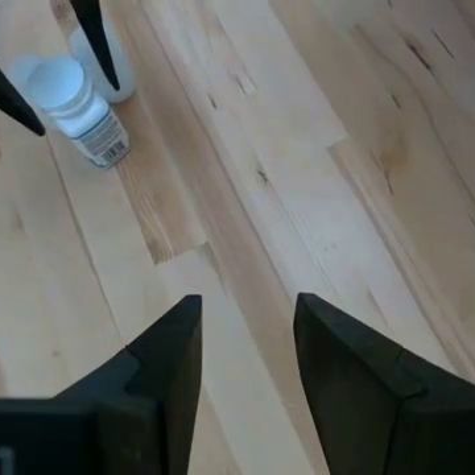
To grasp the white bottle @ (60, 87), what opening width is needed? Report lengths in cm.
Approximately 3.5 centimeters.

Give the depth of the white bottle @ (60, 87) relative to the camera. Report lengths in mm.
Approximately 273 millimeters.

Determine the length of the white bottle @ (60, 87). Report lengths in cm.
Approximately 8.8 centimeters.

